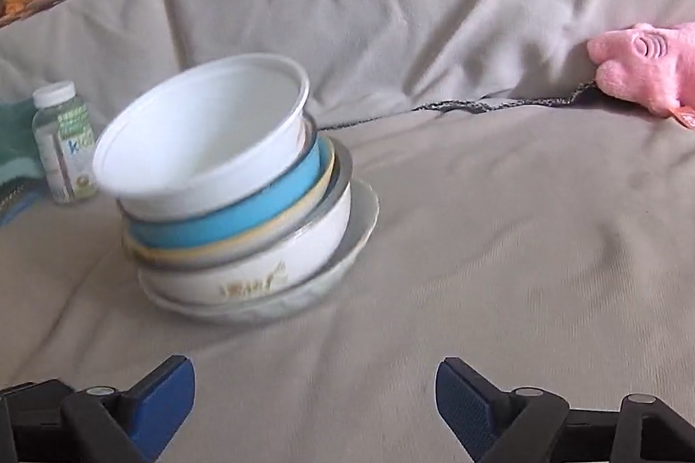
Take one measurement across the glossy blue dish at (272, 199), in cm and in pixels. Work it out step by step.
Actual size ~ 12.3 cm
Edges: (146, 245), (326, 159)
Size in pixels = sqrt((326 - 146)**2 + (245 - 159)**2) = 199 px
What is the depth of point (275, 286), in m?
0.310
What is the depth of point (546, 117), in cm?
53.1
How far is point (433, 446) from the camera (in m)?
0.238
